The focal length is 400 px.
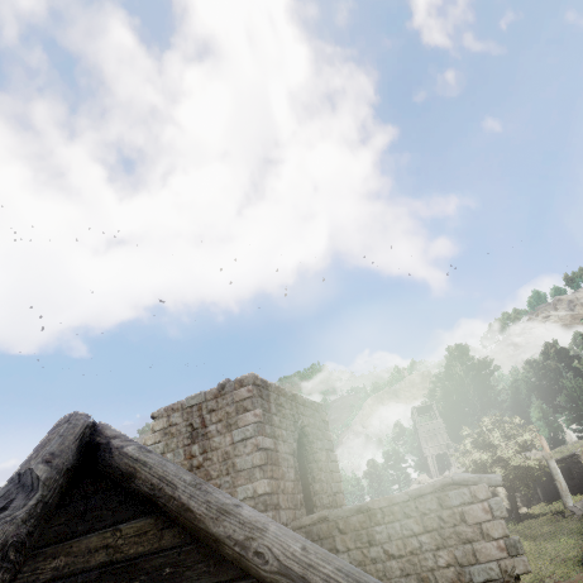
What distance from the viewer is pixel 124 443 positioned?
14.4ft

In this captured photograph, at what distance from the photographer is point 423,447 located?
46.5 meters

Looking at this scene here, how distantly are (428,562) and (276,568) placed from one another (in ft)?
29.6

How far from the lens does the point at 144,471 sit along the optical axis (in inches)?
158

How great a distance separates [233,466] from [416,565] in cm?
581

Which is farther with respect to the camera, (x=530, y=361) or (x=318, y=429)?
(x=530, y=361)

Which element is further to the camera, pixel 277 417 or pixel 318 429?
pixel 318 429

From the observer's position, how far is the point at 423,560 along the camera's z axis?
9.71m

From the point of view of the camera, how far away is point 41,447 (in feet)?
13.4

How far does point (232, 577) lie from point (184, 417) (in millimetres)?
11267

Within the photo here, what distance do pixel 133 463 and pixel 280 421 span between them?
10.0 metres

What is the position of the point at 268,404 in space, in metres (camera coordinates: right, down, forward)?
(-0.71, 3.88, 13.49)

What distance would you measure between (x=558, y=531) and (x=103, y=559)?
81.7ft

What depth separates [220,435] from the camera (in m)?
12.9

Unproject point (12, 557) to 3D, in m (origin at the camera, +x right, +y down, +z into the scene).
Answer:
(-1.93, 1.87, 2.91)

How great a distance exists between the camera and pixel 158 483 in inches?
151

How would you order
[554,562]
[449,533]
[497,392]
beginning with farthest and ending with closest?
[497,392] > [554,562] > [449,533]

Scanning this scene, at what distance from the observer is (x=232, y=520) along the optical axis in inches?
131

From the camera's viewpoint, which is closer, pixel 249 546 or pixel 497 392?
pixel 249 546

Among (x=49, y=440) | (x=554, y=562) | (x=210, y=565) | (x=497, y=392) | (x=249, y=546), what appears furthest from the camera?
(x=497, y=392)

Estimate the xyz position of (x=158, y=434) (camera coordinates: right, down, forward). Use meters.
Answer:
(-4.49, 5.03, 14.13)

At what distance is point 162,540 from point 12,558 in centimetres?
124

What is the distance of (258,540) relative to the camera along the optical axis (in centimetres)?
312
